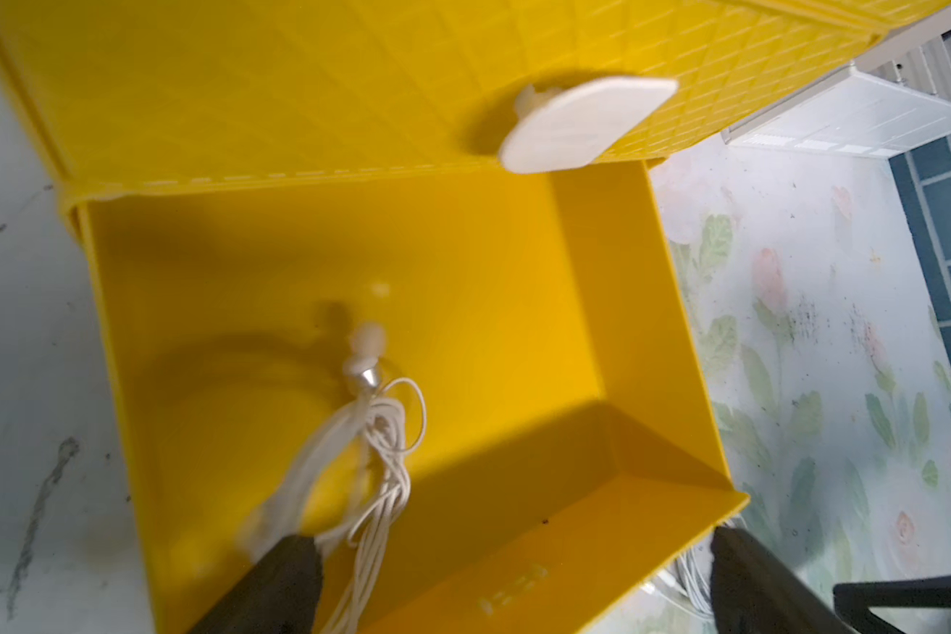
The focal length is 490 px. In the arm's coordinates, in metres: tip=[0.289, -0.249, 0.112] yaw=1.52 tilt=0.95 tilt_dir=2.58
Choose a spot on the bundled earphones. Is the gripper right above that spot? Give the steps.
Bundled earphones: pixel (374, 443)
Spot straight below the gripper: (359, 493)
Gap right in the image ~ 0.000 m
Gap up in the image ~ 0.015 m
Image right, in the arm's axes = (cos(yaw), sin(yaw)) = (cos(1.52), sin(1.52)) = (0.051, 0.999)
Image up, in the arm's axes = (-sin(yaw), cos(yaw)) = (-0.999, 0.051)
Move = gap right * image right + gap up * image up = 0.000 * (0.051, 0.999) + 0.015 * (-0.999, 0.051) = (-0.015, 0.001) m
Target = tip + move = (0.289, -0.249) + (-0.015, 0.001) = (0.274, -0.248) m
Length of the move = sqrt((-0.015)**2 + 0.001**2) = 0.015 m
Lined up (within 0.02 m)? 0.015 < 0.02, so yes
